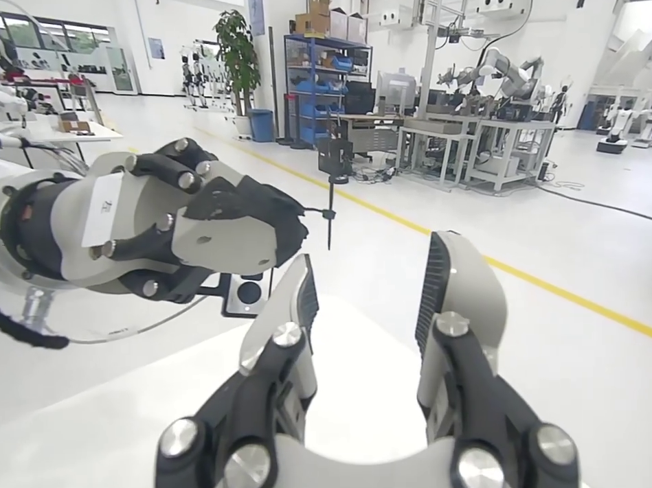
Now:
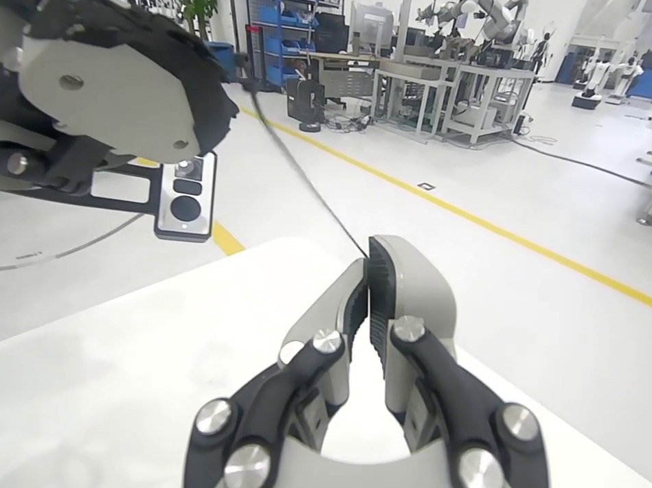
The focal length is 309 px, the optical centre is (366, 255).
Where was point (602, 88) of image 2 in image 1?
[626, 133]
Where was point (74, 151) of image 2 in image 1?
[190, 277]
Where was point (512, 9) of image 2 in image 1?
[528, 70]
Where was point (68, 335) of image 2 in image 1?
[125, 392]
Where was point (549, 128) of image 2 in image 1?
[575, 173]
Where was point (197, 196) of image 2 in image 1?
[258, 281]
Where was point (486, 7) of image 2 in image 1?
[503, 69]
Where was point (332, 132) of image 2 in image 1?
[359, 183]
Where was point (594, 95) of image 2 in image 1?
[619, 140]
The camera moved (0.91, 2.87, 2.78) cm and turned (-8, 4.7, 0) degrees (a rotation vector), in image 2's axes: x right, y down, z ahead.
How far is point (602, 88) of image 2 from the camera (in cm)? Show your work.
In image 1: (626, 133)
Lens distortion: small
Corrected for the turn = (626, 133) rotated by (8, -4.7, 0) degrees = (600, 90)
Disparity in x = 600 - 602 = -2 px, too small to triangulate
Depth ≈ 560.9 cm
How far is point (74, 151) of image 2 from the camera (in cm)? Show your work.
In image 1: (190, 277)
Lens distortion: small
Corrected for the turn = (190, 277) rotated by (8, -4.7, 0) degrees = (155, 234)
Disparity in y = 234 - 151 = 83 px
Pixels from centre = 234 - 255 = -21 px
Depth = (focal length · move down - pixels from centre · move ahead) / disparity = (309 · 2.87 - (-21) · 2.78) / 83 = (886.83 - (-58.38)) / 83 = 945.21 / 83 = 11.4 cm
